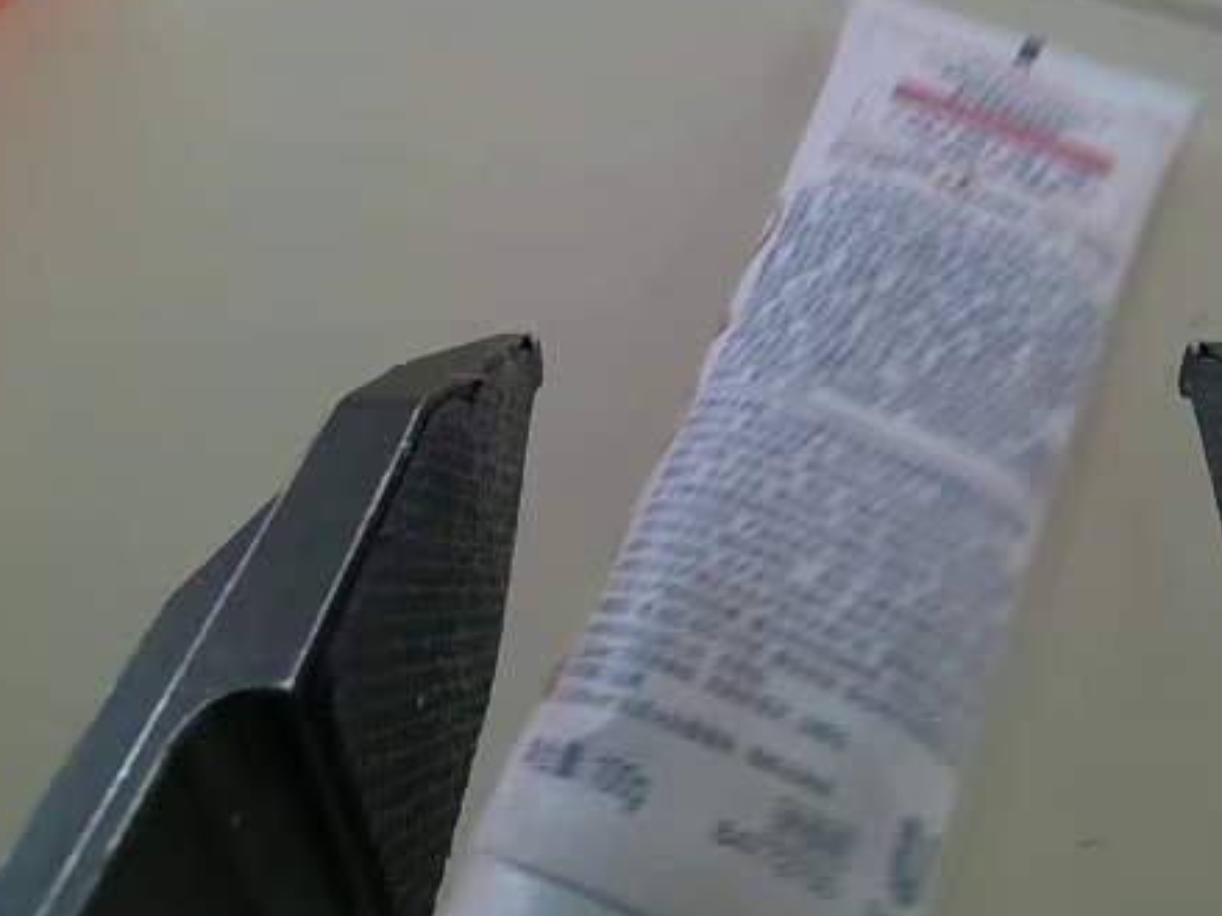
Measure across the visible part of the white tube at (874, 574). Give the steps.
Physical size ≈ 4.6 cm
Opposite edges: (653, 477), (1005, 631)
Apparent size = √((1005 − 653)² + (631 − 477)²) = 384 px
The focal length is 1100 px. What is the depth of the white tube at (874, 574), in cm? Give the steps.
Depth = focal length × physical size ÷ apparent size = 1100 × 4.6 ÷ 384 = 13.2 cm
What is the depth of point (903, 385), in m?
0.146
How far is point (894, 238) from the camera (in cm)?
16.0
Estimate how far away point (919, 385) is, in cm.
14.6
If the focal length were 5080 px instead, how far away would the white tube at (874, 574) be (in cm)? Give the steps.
Depth = focal length × physical size ÷ apparent size = 5080 × 4.6 ÷ 384 = 60.9 cm
